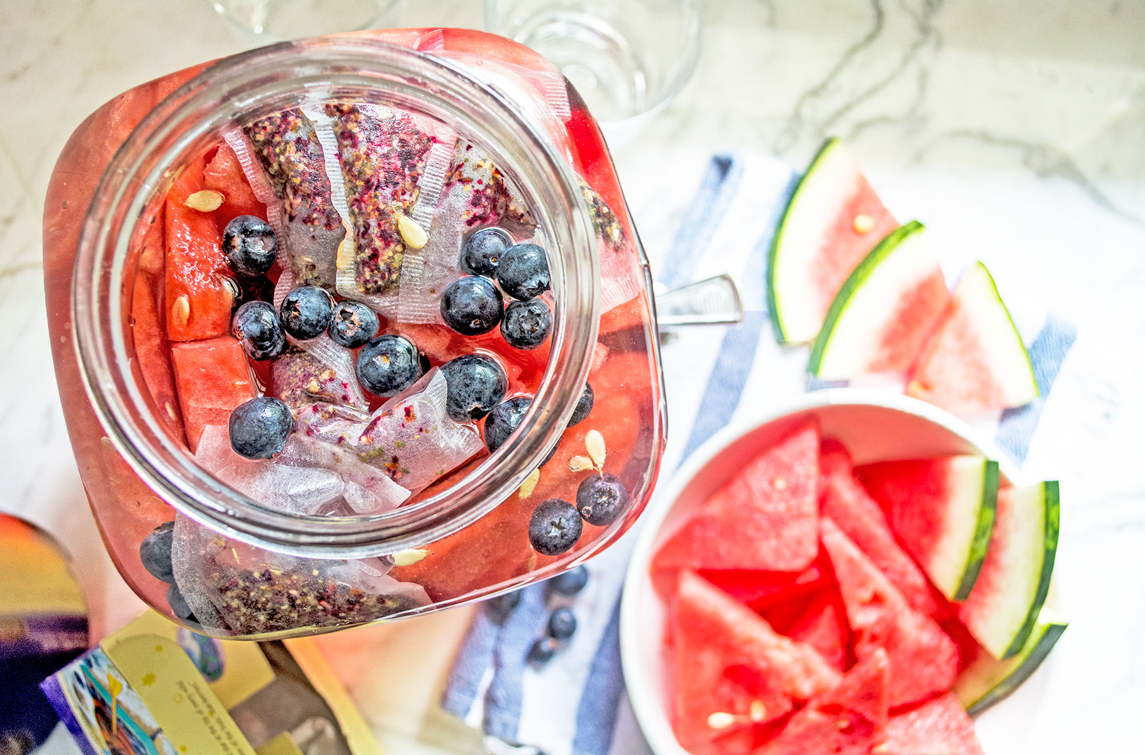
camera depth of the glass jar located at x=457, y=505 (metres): 0.252
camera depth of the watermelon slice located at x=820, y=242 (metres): 0.434
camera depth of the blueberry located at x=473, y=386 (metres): 0.258
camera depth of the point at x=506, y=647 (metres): 0.412
